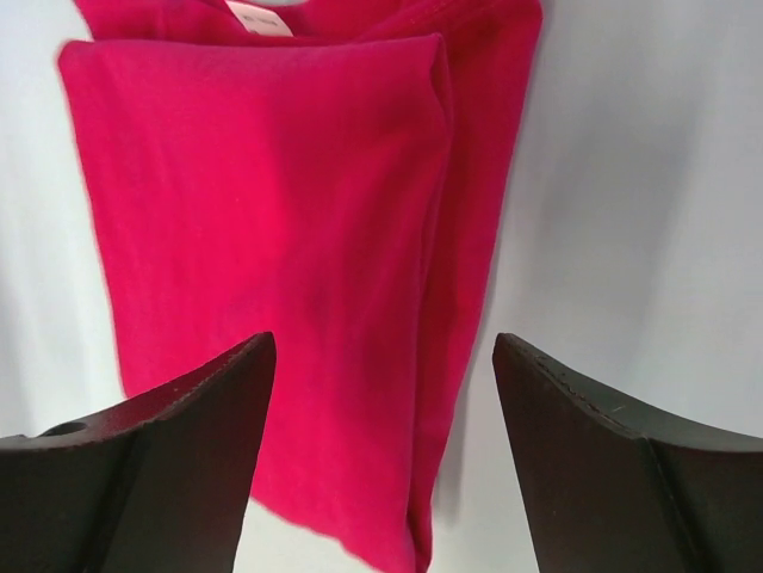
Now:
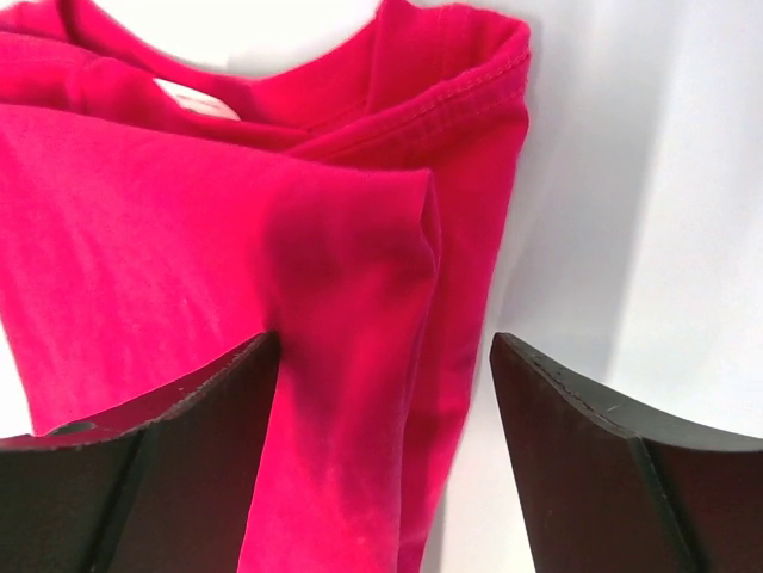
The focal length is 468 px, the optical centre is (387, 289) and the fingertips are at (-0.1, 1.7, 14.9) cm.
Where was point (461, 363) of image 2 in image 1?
[479, 248]
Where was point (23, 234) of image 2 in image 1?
[115, 154]
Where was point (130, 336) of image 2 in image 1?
[195, 238]
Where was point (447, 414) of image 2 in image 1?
[465, 304]
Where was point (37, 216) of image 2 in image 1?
[127, 136]
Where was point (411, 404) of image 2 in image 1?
[426, 285]
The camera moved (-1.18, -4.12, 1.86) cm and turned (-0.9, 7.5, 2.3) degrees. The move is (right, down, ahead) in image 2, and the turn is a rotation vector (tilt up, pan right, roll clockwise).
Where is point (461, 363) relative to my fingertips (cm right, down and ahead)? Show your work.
In image 1: (479, 248)
Lens distortion: small
Corrected for the turn = (479, 248) rotated by (0.9, -7.5, -2.3) degrees = (415, 239)
Shift in y = 239 - 363 = -124 px
Pixels from centre = 239 - 289 = -50 px
Depth = (focal length * move down - pixels from centre * move ahead) / shift = (468 * (-4.12) - (-50) * 1.86) / (-124) = (-1928.16 - (-93)) / (-124) = -1835.16 / (-124) = 14.8 cm
Right of the camera = (x - centre x) * depth / focal length = (461 - 387) * 14.8 / 468 = 2.3 cm
Down from the camera = (y - centre y) * depth / focal length = (363 - 289) * 14.8 / 468 = 2.3 cm
From the fingertips = (right, down, depth) - fingertips = (2.3, 2.3, 14.8) - (-0.1, 1.7, 14.9) = (2.4, 0.6, -0.1) cm
Is that point where the fingertips would close? maybe
